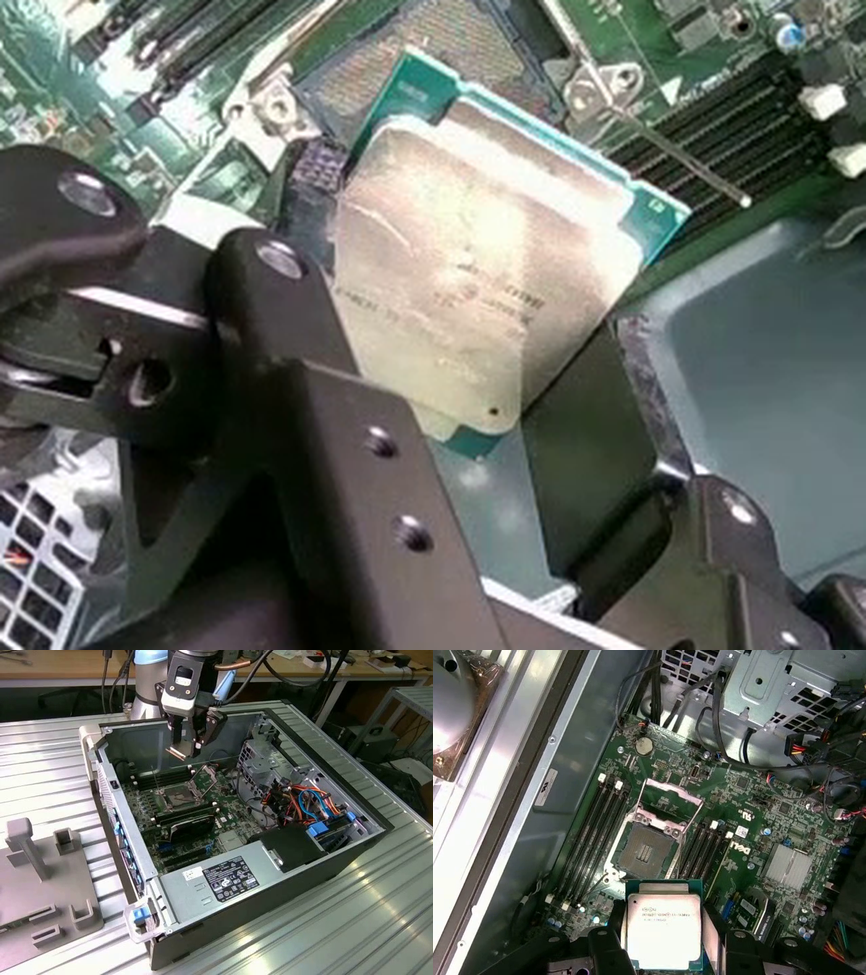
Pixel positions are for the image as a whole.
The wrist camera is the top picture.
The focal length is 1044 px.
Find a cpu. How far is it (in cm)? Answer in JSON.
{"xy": [487, 276], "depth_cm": 14.7}
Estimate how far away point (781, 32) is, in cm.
27.0
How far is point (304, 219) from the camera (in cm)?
13.5
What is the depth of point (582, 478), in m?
0.145
